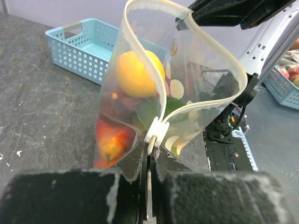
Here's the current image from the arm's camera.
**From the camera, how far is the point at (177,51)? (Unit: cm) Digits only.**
21.9

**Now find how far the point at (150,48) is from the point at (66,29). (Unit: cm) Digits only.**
38.0

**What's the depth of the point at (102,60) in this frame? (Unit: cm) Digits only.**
42.2

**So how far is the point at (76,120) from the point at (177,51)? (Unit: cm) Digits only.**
26.1

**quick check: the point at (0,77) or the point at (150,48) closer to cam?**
point at (150,48)

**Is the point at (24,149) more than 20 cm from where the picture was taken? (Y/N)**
Y

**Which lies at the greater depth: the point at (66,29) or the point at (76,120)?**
point at (66,29)

